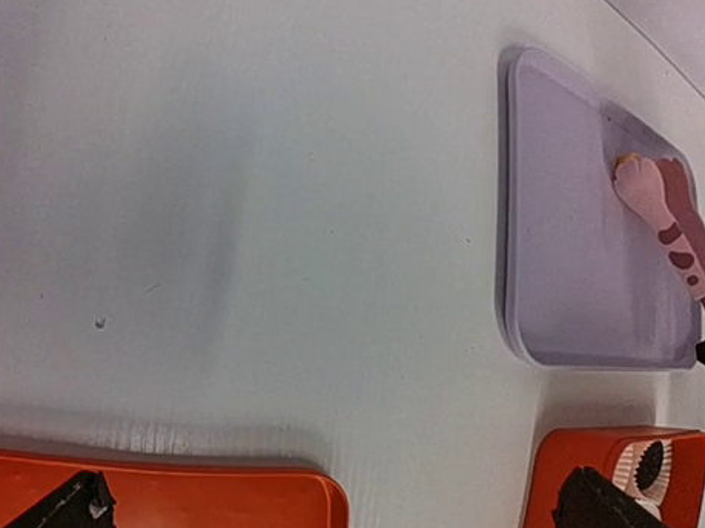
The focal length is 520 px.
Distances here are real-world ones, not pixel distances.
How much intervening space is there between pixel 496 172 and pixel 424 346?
12.1 centimetres

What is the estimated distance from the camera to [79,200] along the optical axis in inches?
7.45

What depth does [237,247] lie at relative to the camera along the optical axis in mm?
224

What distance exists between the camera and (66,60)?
18.8 centimetres

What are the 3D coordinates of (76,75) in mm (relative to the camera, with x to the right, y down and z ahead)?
(-118, -79, 191)

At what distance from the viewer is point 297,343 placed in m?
0.235

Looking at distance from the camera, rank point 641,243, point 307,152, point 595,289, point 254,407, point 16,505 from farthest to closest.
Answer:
point 641,243
point 595,289
point 307,152
point 254,407
point 16,505

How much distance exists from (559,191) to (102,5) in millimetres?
306

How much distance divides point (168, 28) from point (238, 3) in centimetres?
4.1

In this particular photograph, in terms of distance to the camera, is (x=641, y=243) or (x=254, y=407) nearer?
(x=254, y=407)

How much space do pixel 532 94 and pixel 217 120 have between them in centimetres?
23.0

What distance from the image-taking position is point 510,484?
0.300m

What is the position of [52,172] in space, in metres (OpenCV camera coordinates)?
(-0.120, -0.036, 0.184)

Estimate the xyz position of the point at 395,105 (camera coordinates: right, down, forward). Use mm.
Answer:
(24, -87, 278)

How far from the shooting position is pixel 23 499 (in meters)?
0.163

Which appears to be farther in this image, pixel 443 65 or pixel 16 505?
pixel 443 65

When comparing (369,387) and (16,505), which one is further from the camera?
(369,387)

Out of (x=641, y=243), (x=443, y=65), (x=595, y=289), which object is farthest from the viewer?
(x=641, y=243)

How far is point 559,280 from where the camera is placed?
0.336m

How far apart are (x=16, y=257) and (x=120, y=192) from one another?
0.051 m

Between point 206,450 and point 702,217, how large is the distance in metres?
0.571

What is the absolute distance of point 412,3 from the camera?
29.5 cm

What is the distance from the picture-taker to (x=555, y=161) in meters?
0.347
